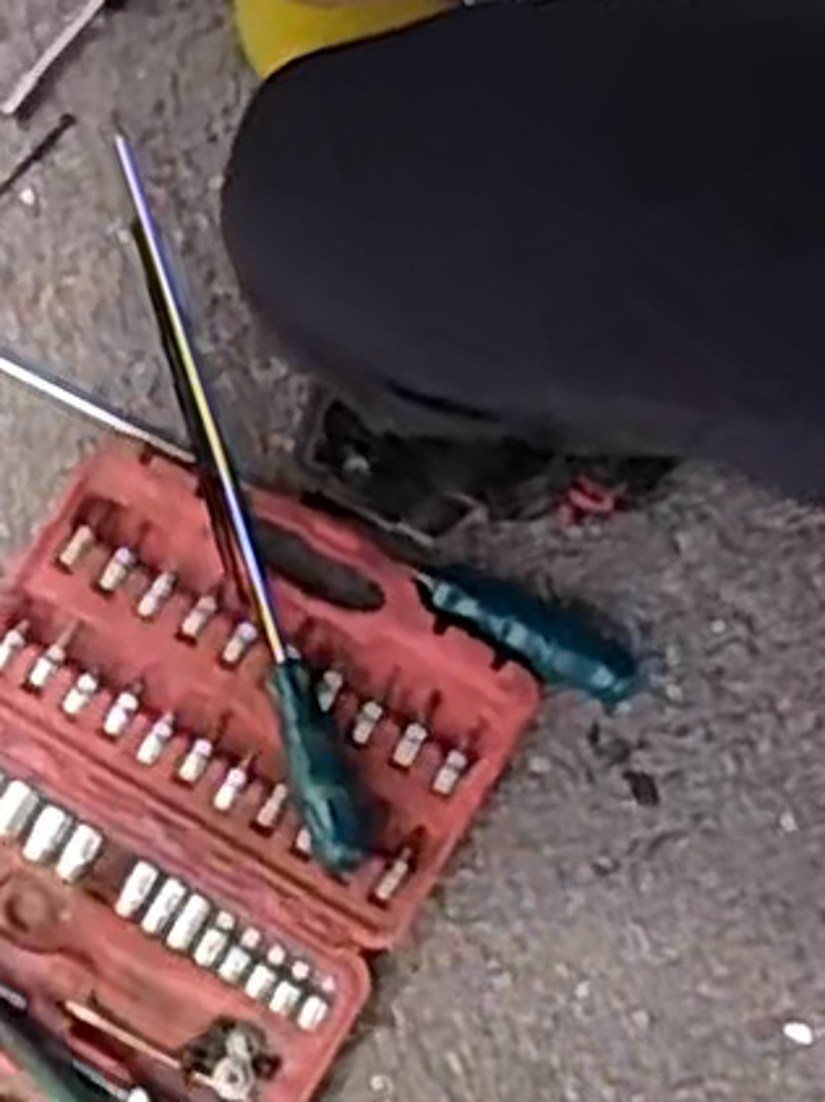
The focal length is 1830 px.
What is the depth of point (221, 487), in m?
0.882
